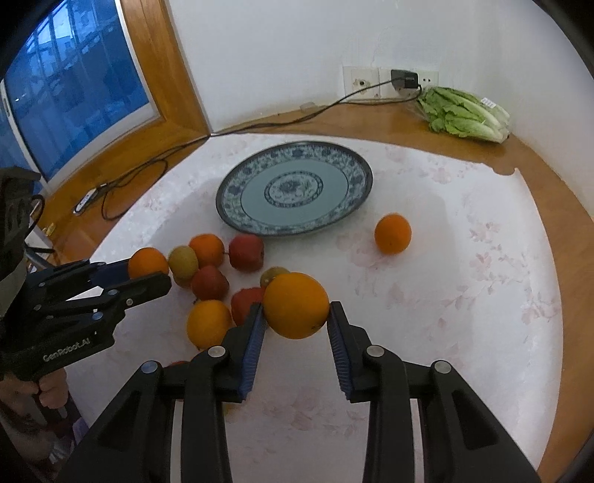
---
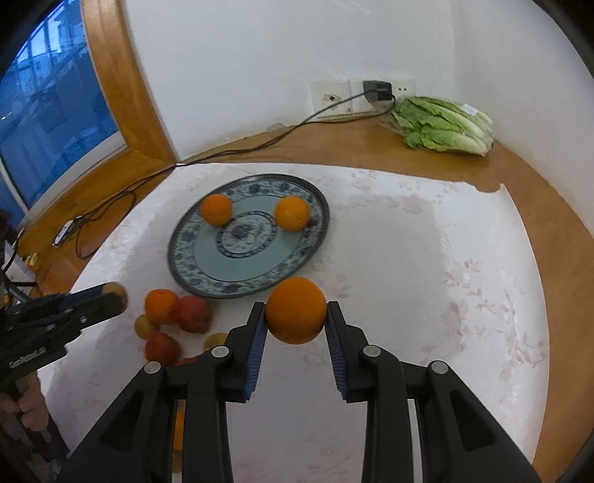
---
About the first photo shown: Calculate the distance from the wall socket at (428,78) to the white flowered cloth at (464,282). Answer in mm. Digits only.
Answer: 563
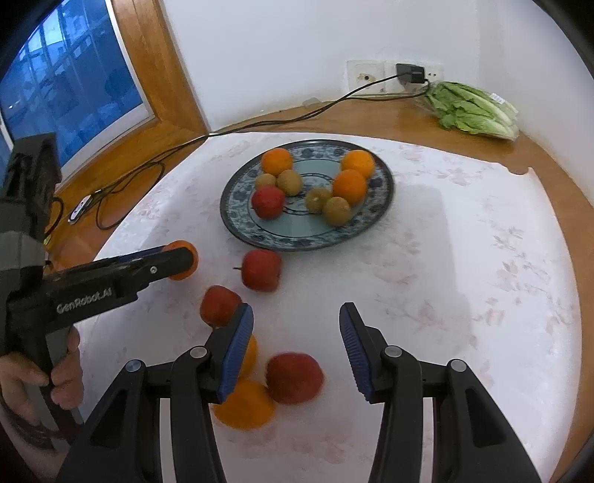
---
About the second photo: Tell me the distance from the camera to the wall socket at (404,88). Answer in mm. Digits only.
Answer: 411
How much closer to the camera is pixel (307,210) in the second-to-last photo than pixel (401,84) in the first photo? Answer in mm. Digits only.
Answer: 154
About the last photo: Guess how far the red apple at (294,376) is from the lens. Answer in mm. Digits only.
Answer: 109
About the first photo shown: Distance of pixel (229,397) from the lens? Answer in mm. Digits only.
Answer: 59
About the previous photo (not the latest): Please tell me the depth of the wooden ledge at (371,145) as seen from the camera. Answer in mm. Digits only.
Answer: 349
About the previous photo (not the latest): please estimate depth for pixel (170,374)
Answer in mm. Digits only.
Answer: 64
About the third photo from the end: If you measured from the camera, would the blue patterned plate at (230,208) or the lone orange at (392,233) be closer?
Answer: lone orange
